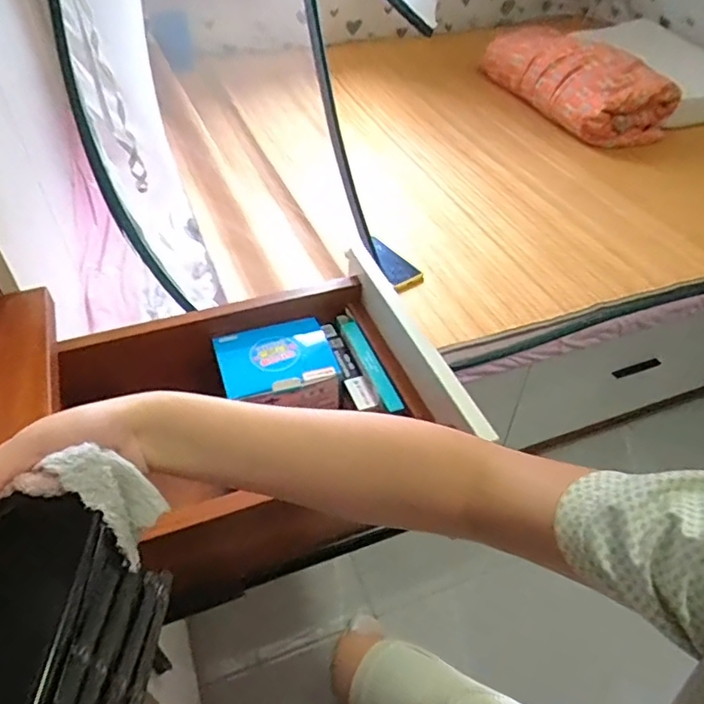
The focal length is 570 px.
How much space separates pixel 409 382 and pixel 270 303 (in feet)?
0.68

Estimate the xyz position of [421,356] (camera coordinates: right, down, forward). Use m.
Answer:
(0.073, 0.005, 0.595)

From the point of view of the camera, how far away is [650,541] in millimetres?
258

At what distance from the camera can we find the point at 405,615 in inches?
46.37

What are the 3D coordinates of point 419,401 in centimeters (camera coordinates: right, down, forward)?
(7.3, 5.3, 60.7)

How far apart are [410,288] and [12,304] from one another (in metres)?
0.67

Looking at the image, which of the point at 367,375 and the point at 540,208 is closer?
the point at 367,375

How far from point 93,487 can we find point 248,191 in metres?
1.20

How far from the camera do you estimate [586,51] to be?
155.3cm

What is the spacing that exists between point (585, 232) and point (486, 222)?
213 millimetres

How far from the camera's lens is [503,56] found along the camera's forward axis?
1828mm

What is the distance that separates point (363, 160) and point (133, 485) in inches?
48.39

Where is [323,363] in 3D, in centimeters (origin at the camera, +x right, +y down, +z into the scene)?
(-3.3, 1.3, 65.5)

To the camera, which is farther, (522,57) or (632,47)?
(522,57)

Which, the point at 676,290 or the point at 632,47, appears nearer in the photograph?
the point at 676,290

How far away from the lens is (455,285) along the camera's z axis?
1119mm

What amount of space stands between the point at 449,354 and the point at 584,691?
730 millimetres

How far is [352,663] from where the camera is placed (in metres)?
0.70

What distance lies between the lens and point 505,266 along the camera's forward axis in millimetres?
1167

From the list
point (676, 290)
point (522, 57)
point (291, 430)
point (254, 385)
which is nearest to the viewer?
point (291, 430)

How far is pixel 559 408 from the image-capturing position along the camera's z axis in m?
1.27

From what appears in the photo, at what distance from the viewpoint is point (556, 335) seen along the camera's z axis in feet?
3.36

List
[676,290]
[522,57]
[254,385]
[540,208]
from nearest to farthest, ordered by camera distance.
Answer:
[254,385] < [676,290] < [540,208] < [522,57]
